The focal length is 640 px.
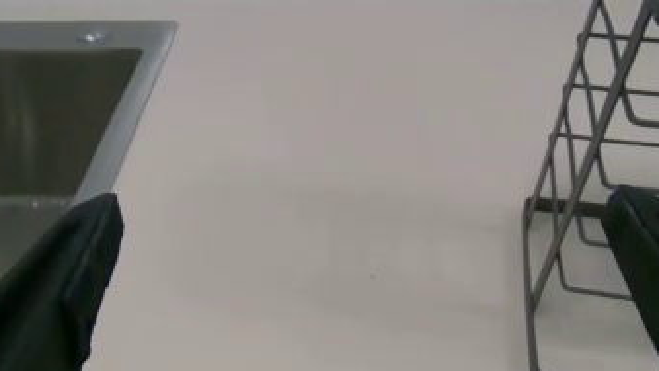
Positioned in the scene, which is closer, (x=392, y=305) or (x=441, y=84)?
(x=392, y=305)

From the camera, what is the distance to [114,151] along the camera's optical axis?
18.57 inches

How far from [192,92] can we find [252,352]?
279mm

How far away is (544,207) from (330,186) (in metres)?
0.14

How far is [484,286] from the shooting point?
0.37 metres

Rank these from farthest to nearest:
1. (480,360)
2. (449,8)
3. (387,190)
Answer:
(449,8)
(387,190)
(480,360)

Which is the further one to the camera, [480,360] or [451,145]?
[451,145]

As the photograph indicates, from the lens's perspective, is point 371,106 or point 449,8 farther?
point 449,8

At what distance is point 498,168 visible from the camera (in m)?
0.46

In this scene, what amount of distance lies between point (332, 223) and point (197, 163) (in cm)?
11.7

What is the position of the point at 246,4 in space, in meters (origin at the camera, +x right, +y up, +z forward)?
(-0.087, 0.187, 0.686)

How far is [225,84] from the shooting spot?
552 millimetres

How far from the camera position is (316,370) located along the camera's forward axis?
32.3 cm

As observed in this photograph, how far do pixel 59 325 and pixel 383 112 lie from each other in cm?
44.1

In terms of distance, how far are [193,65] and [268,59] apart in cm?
6.7

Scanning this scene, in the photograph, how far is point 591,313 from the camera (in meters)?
0.35

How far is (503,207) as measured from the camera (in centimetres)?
42.6

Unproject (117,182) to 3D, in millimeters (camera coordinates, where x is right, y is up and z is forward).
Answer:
(-149, 1, 446)

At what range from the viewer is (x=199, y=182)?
1.464ft

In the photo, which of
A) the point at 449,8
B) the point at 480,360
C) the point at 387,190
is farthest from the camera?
the point at 449,8

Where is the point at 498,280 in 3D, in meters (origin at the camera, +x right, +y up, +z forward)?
(0.100, -0.057, 0.374)

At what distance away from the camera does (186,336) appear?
1.114 ft

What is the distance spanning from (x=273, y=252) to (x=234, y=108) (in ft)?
0.57
